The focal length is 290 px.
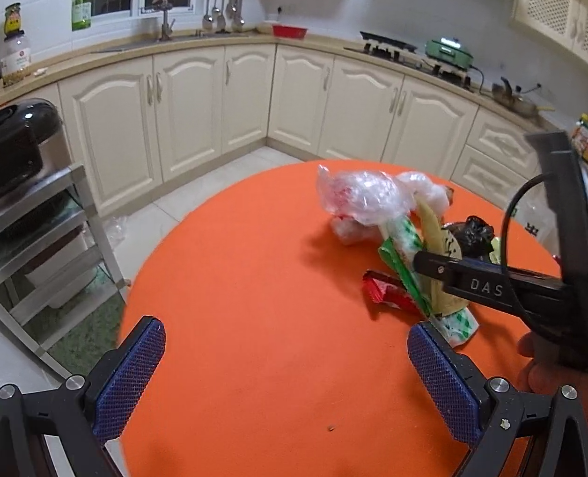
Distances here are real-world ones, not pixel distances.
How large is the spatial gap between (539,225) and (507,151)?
39.5 centimetres

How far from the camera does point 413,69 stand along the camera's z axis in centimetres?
120.5

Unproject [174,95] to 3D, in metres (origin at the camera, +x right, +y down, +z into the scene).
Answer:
(-0.555, -0.671, 1.197)

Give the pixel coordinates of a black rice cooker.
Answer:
[3,155]

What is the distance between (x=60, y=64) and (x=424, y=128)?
71.20 inches

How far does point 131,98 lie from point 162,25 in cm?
70.2

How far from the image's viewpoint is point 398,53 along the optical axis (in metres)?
1.303

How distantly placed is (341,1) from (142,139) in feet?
5.392

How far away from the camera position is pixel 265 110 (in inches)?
70.63

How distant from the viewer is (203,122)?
1.446 metres

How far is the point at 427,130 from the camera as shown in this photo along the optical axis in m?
1.327

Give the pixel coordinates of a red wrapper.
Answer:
(387, 290)

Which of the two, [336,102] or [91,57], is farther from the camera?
[336,102]

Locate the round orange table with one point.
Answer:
[260,285]

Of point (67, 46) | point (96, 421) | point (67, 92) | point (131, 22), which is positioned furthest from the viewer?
point (131, 22)

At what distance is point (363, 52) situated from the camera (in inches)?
53.36

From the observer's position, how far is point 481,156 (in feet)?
3.988

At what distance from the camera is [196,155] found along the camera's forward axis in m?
1.528

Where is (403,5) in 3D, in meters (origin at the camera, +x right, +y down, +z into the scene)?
(0.719, -1.508, 1.383)

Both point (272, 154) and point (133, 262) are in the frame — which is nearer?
point (133, 262)
